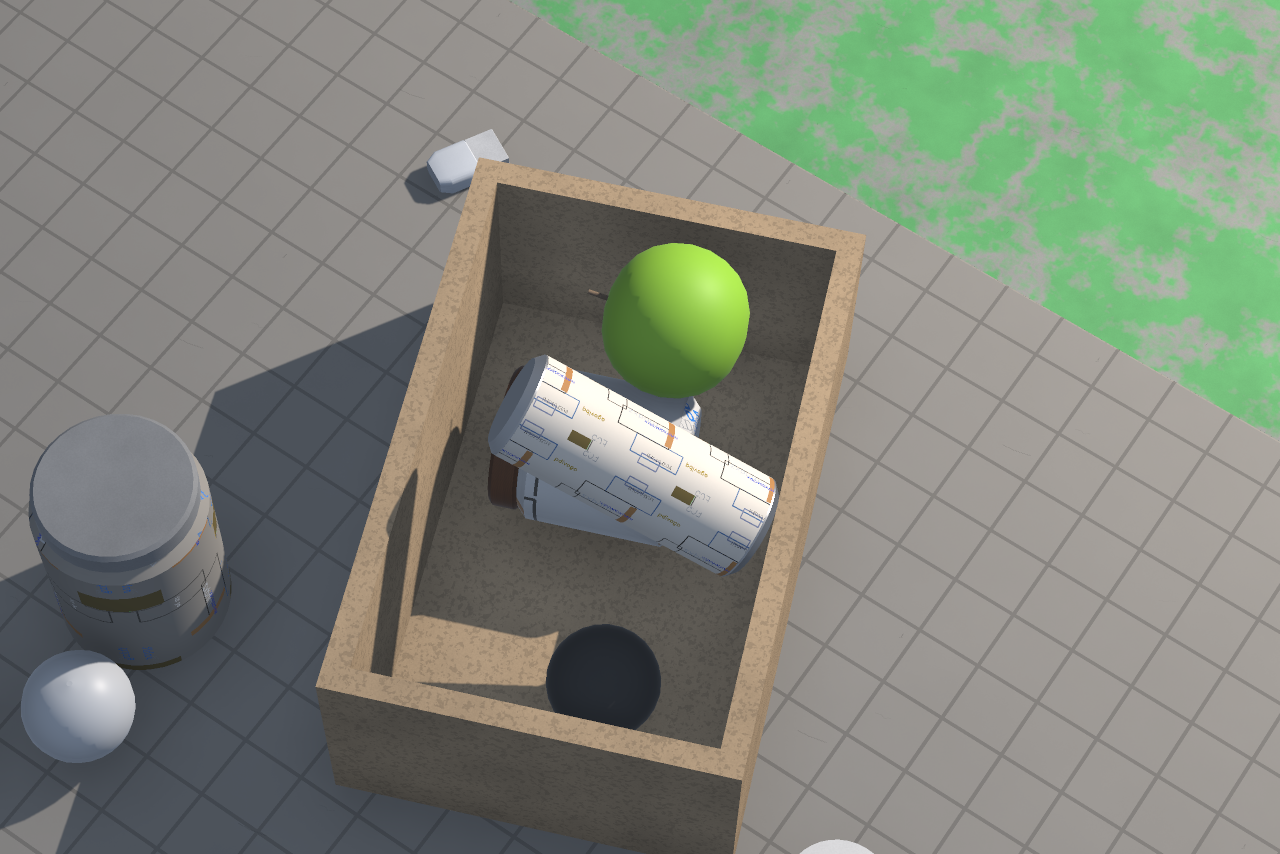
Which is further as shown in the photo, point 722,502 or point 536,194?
point 536,194

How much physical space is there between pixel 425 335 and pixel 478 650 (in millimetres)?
166

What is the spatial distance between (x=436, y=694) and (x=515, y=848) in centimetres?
12.8

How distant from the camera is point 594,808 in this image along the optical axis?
138.7 cm

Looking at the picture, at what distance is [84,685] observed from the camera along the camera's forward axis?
4.604ft

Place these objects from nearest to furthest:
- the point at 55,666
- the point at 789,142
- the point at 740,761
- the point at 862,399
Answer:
the point at 740,761, the point at 55,666, the point at 862,399, the point at 789,142

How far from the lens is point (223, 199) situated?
5.261 ft

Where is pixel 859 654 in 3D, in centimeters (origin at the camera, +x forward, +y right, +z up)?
(147.7, 11.1, -11.5)

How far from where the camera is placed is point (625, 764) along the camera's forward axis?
133.0 centimetres

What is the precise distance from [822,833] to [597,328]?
1.008ft

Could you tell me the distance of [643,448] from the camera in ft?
4.456

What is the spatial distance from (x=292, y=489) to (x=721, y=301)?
0.259 meters

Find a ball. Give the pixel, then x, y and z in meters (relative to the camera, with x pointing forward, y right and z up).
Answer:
(78, 706), at (1.400, -0.270, -0.134)

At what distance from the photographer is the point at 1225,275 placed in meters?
2.374

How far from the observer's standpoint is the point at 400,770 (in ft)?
4.599

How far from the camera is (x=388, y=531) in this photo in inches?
54.04

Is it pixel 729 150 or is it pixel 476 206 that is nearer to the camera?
pixel 476 206

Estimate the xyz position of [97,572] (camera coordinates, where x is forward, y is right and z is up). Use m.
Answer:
(1.373, -0.256, -0.069)
